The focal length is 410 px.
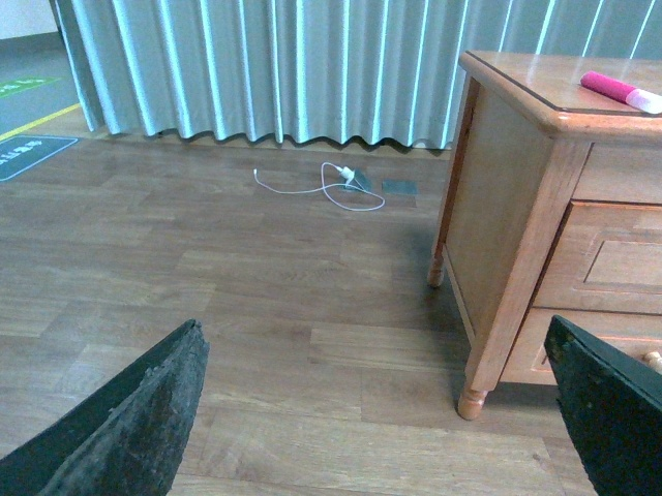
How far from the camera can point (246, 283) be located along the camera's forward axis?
0.996 m

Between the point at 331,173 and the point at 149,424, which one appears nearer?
the point at 149,424

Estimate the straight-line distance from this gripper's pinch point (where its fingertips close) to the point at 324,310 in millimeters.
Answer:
829

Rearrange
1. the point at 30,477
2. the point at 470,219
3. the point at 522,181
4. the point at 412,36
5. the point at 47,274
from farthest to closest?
the point at 412,36
the point at 47,274
the point at 470,219
the point at 522,181
the point at 30,477

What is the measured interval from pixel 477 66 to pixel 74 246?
3.475 ft

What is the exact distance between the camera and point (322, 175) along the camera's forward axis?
155.3 cm

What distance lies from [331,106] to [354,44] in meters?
0.254

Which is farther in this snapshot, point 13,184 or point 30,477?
point 13,184

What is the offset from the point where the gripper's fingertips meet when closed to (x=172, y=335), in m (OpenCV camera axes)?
(-0.043, -0.004, -0.014)

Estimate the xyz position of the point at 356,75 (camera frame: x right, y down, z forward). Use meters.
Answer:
(0.102, -0.719, 1.657)

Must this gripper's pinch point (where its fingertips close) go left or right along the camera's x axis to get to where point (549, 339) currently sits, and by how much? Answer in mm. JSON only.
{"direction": "right", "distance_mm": 44}

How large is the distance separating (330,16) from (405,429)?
1459 millimetres

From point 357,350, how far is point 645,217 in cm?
53.2

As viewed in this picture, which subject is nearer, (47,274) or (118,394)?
(118,394)

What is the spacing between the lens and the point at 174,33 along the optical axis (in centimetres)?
157.0

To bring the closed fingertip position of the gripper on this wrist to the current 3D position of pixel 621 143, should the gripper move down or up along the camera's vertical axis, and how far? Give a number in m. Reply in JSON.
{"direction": "up", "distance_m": 0.129}

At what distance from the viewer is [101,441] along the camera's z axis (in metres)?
0.065

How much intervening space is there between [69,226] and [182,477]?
2.921ft

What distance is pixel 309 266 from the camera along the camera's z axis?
3.493 feet

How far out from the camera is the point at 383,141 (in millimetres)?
1875

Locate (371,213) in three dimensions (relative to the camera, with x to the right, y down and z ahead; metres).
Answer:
(0.130, -0.130, 1.316)

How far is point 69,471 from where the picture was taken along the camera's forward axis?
0.060m

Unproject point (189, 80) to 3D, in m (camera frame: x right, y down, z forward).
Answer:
(-0.575, -0.710, 1.670)

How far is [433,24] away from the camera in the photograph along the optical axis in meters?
1.540

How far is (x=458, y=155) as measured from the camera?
79.6 cm

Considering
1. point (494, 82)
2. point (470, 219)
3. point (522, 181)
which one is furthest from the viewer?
point (470, 219)

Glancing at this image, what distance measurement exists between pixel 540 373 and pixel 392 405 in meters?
0.247
